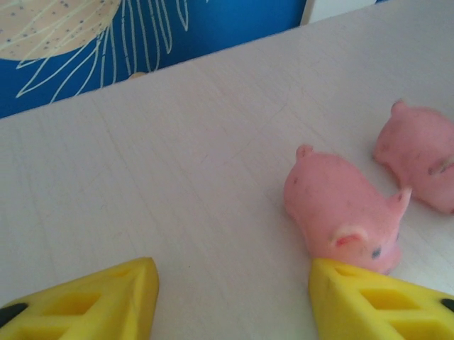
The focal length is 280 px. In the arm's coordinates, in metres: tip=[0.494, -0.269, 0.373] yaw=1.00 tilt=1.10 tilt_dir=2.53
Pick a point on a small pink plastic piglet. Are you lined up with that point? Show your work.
Small pink plastic piglet: pixel (349, 223)
Going straight down, the gripper lands at: (231, 277)
Error right in the picture ≈ 0.034 m
Error up in the picture ≈ 0.009 m
Picture right, in the arm's axes = (cos(yaw), sin(yaw)) = (cos(1.00), sin(1.00)) = (0.540, 0.841)
Picture up, in the arm's axes = (-sin(yaw), cos(yaw)) = (-0.841, 0.540)
Move = error right × picture right + error up × picture up = 0.034 × (0.540, 0.841) + 0.009 × (-0.841, 0.540) = (0.011, 0.033) m
Goal = tip + move = (0.494, -0.269) + (0.011, 0.033) = (0.505, -0.236) m
Length of the move = √(0.011² + 0.033²) = 0.035 m
Lined up (within 0.02 m)? 0.035 ≥ 0.02, so no
